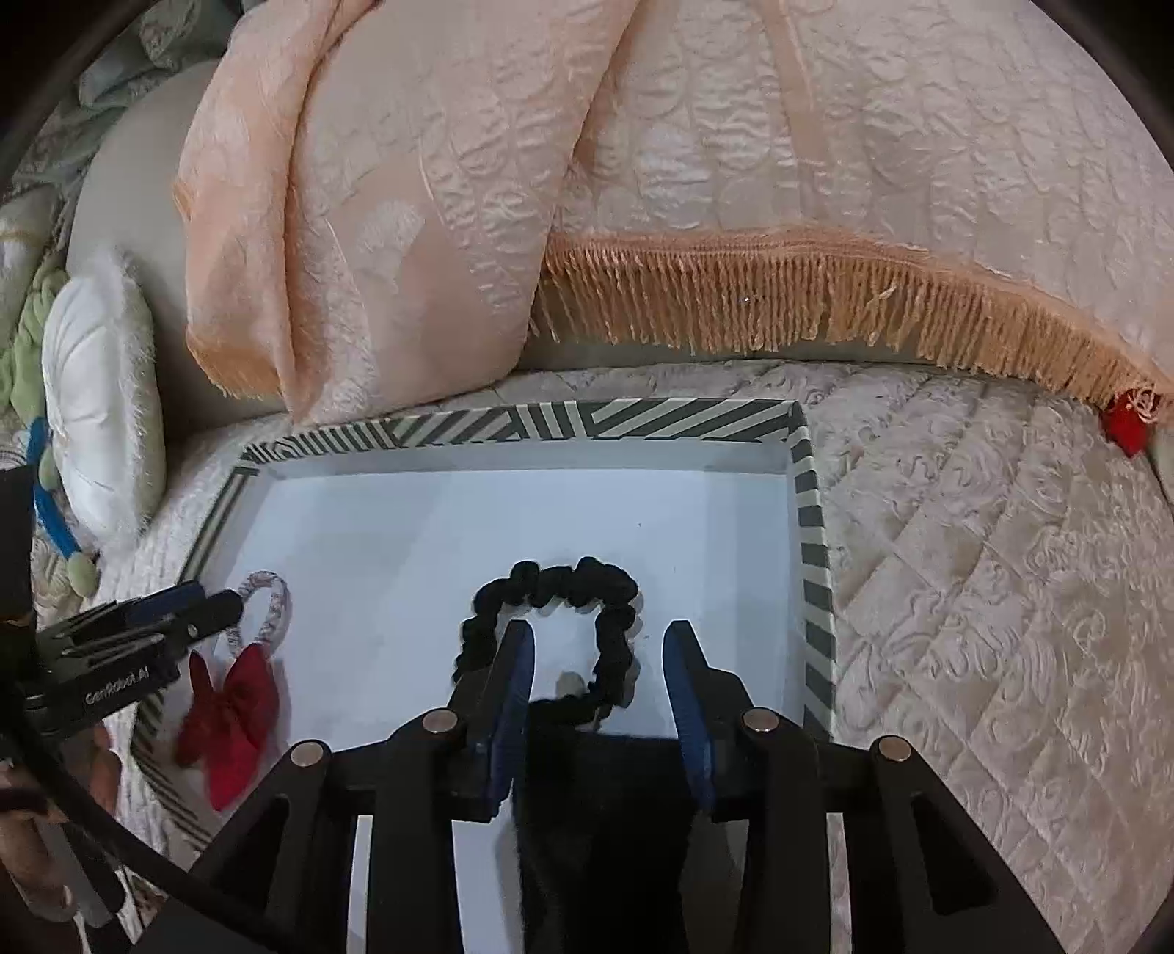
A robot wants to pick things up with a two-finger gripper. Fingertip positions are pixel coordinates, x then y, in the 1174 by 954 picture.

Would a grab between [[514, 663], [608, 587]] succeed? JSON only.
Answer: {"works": false, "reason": "finger_hits_object"}

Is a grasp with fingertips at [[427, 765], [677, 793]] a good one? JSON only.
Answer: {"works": false, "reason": "misses"}

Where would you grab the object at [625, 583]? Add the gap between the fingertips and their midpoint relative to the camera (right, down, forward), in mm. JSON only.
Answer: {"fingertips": [[478, 697], [642, 551]], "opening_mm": 80, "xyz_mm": [-10, 37, 157]}

